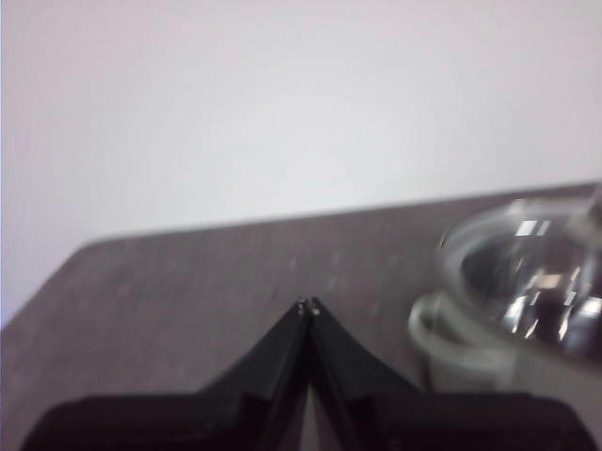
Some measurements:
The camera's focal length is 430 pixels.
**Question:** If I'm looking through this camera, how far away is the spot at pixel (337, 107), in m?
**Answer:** 0.766 m or so.

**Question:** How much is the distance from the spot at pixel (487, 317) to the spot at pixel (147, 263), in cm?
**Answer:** It's about 57.6 cm.

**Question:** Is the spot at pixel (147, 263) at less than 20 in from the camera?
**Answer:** No.

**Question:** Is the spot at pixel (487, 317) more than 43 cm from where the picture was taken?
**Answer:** No.

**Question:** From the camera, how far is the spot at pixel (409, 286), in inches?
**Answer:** It's about 22.4 in away.

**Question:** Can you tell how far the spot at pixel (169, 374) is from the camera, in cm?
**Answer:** Close to 45.0 cm.

